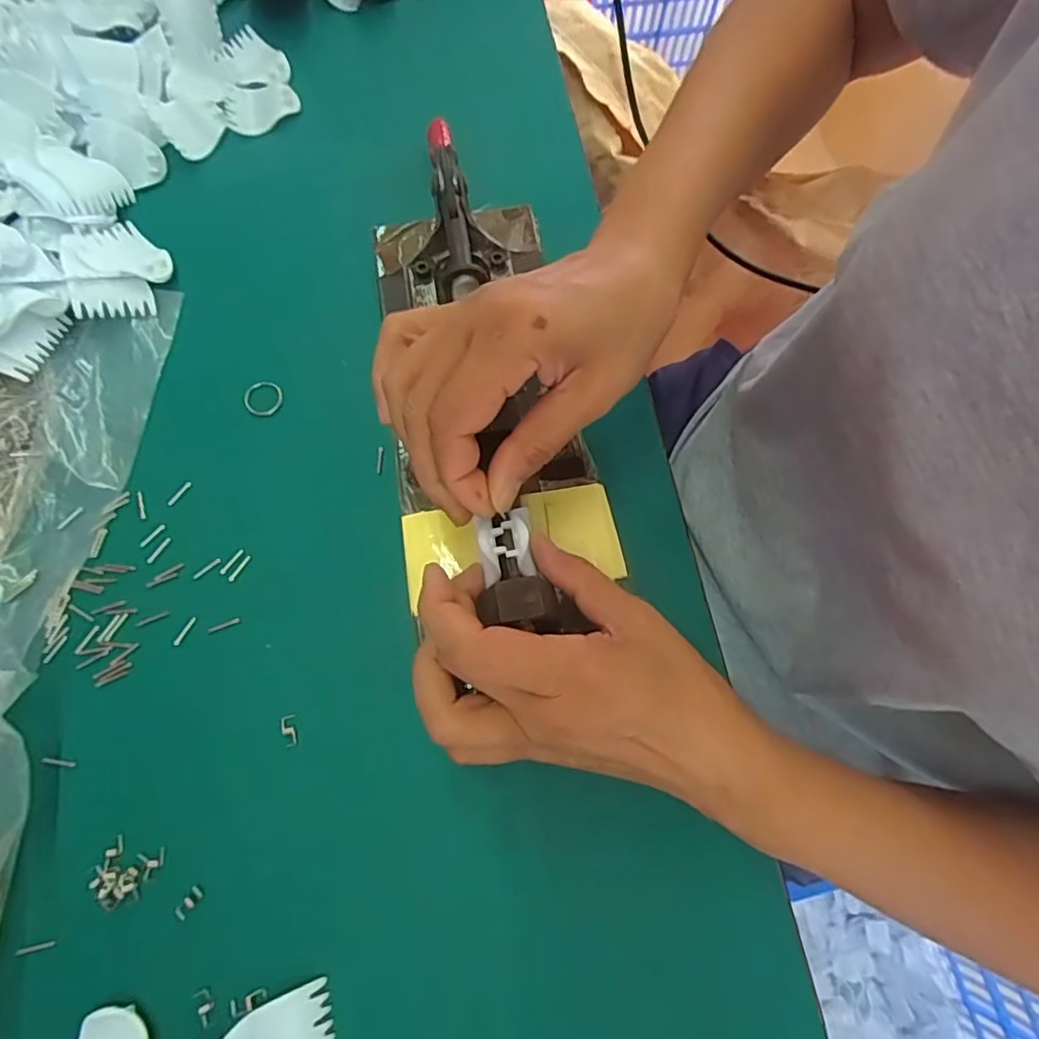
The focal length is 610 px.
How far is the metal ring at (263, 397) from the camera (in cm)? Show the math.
Endpoints: (242, 399), (284, 399)
Actual span ≈ 2.4 cm
Span in pixels = 284 - 242 = 42 px
Depth = focal length × actual span / span in pixels = 610 × 2.4 / 42 = 34.9 cm
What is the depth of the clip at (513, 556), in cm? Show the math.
Endpoints: (513, 509), (526, 576)
Actual span ≈ 3.0 cm
Span in pixels = √((526 - 513)² + (576 - 509)²) = 68 px
Depth = focal length × actual span / span in pixels = 610 × 3.0 / 68 = 26.9 cm
